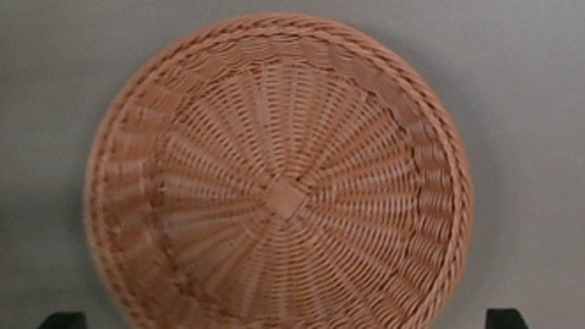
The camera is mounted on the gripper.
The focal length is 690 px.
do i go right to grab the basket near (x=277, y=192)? no
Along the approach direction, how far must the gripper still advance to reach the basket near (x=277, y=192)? Around 0.383 metres to go.
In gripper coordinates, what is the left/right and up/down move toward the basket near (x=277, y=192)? It's 0.065 metres to the left and 0.095 metres down.
